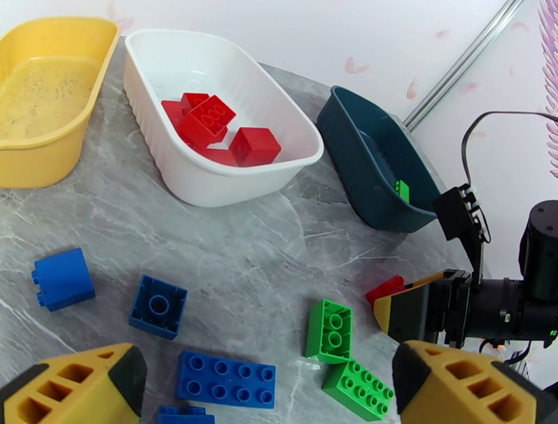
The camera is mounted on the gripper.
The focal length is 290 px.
Operator: If the blue lego at (61, 274) is pushed straight away from the green brick at (330, 324), which way does the blue lego at (61, 274) slide in the image, left or right?
Robot: left
Operator: Seen from the camera, would moving leftward make the gripper's sideways miss of the blue lego at (61, 274) worse?
Robot: no
Operator: If the white tray at (169, 63) were dragged vertically to the bottom of the photo, would the bottom-left quarter contain it?
Robot: yes
